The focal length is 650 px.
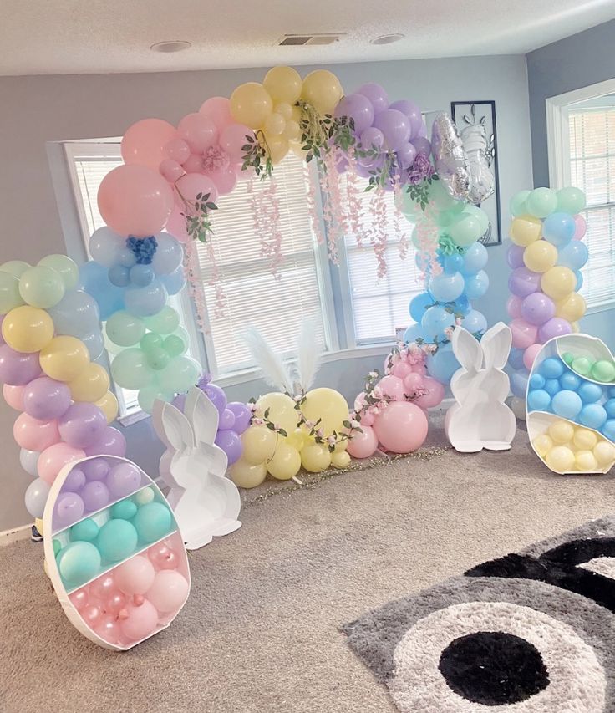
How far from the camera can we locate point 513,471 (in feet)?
11.4

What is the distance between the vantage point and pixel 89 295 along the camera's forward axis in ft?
9.12

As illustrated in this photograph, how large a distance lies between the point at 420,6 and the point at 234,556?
2.65 m

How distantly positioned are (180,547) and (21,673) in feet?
2.27

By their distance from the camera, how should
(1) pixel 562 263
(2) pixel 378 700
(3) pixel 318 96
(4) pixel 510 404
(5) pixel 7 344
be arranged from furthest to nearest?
(4) pixel 510 404
(1) pixel 562 263
(3) pixel 318 96
(5) pixel 7 344
(2) pixel 378 700

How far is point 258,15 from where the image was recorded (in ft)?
9.10

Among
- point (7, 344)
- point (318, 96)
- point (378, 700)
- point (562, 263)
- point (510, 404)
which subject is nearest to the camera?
point (378, 700)

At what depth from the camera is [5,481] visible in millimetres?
3404

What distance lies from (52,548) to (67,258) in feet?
3.69

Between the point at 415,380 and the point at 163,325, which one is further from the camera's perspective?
the point at 415,380

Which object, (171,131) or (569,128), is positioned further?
(569,128)

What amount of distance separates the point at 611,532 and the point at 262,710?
1624 mm

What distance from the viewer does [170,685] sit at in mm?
2180

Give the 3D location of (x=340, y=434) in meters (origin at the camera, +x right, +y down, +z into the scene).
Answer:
(0.19, 0.45, 3.78)

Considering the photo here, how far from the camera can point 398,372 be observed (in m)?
3.94

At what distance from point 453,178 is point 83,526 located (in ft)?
8.20

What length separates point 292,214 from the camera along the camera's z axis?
4359 millimetres

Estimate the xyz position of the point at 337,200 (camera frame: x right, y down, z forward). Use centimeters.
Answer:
(16, -82, 339)

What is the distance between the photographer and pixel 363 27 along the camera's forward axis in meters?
3.20

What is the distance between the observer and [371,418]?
12.7ft

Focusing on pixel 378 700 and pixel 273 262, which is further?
pixel 273 262

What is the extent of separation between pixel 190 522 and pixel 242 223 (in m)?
1.98

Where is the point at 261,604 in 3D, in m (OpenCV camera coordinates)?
(-0.18, 0.98, 2.57)
